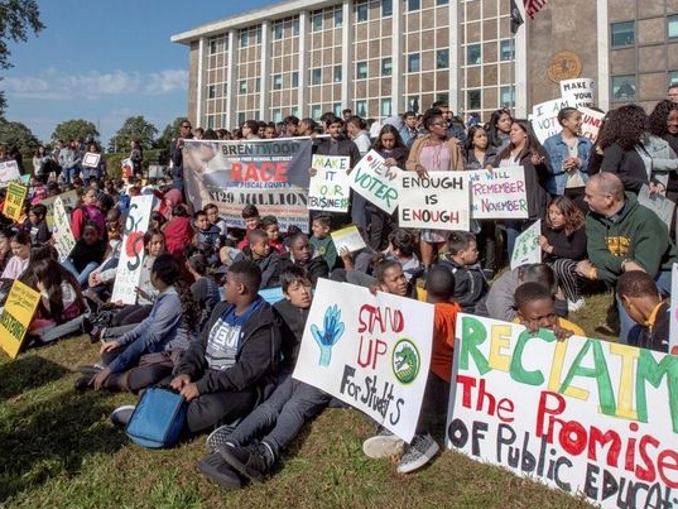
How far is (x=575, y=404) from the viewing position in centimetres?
310

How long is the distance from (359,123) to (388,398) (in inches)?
302

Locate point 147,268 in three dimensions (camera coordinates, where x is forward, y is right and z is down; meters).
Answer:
(7.61, -2.39, 0.18)

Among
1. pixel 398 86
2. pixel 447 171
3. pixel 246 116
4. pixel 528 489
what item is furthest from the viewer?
pixel 246 116

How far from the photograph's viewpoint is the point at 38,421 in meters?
4.85

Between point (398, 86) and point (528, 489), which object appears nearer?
point (528, 489)

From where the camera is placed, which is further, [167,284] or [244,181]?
[244,181]

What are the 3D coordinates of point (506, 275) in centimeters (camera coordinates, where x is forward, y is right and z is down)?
(538, 158, 20)

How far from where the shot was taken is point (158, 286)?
232 inches

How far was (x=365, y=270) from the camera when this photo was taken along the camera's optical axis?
25.2ft

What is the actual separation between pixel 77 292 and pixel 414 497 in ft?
18.5

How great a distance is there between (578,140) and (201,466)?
6.11 m

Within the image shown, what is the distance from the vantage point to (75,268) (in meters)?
9.51

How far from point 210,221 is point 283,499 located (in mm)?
7623

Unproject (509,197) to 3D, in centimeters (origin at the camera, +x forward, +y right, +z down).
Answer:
(741, 220, -73)

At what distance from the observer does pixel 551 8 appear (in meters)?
27.5

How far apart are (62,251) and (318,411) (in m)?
7.11

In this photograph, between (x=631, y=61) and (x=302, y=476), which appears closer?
(x=302, y=476)

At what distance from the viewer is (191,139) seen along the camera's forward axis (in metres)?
12.1

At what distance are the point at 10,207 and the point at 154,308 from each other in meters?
9.62

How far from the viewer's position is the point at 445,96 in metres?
36.0

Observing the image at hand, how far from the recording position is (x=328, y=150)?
9.39 m

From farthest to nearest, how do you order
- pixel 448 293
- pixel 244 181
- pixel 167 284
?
pixel 244 181 → pixel 167 284 → pixel 448 293
